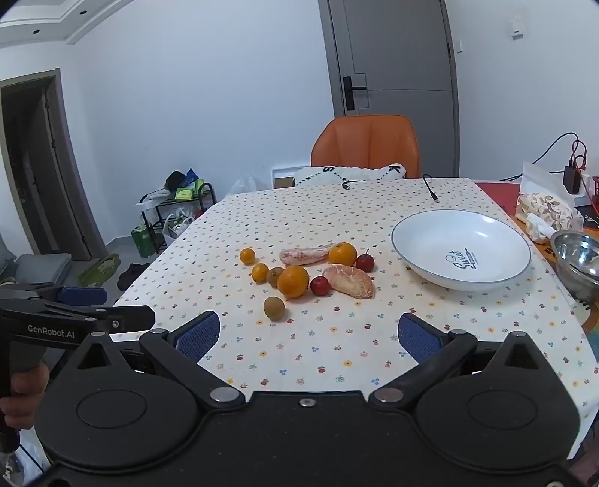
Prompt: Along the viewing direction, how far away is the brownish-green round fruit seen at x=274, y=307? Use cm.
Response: roughly 31.9 centimetres

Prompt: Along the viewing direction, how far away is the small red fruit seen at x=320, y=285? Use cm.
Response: roughly 34.7 centimetres

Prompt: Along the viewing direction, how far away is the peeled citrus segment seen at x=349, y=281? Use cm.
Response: roughly 34.8 centimetres

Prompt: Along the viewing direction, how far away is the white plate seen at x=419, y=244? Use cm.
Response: roughly 40.5 centimetres

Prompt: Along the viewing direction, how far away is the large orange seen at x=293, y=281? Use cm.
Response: roughly 33.9 centimetres

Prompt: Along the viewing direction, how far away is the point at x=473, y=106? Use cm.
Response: roughly 136.4 centimetres

